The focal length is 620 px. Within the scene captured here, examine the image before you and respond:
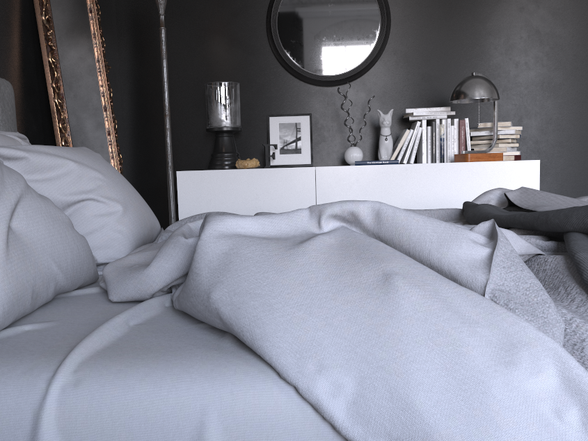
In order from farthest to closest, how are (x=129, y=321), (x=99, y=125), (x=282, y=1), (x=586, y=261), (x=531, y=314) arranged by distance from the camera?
(x=282, y=1), (x=99, y=125), (x=129, y=321), (x=586, y=261), (x=531, y=314)

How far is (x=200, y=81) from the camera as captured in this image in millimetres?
4705

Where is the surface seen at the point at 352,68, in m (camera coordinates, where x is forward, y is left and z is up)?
(4.65, -0.44, 1.14)

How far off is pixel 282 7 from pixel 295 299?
397 centimetres

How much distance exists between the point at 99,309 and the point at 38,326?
167 mm

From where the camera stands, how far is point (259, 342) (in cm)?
99

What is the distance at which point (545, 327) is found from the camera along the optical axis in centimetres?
98

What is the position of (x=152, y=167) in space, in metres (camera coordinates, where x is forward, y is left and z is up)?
(4.77, 1.09, 0.41)

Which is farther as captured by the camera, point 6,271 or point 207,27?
point 207,27

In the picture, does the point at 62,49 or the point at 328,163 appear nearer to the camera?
the point at 62,49

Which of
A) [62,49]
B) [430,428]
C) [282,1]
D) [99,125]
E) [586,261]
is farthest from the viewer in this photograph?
[282,1]

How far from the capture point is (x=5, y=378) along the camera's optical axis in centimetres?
99

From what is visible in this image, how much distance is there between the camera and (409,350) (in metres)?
0.94

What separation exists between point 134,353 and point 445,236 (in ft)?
2.00

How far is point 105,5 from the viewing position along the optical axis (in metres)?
4.43

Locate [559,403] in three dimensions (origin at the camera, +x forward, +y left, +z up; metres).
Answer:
(0.88, -0.38, -0.26)

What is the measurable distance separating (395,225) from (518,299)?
0.30 metres

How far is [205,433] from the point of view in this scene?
94 cm

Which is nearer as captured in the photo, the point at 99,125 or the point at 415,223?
the point at 415,223

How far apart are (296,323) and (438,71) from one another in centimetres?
404

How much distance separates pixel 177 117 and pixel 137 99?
34 centimetres

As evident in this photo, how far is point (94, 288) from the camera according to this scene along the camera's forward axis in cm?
161

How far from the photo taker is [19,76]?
3038mm
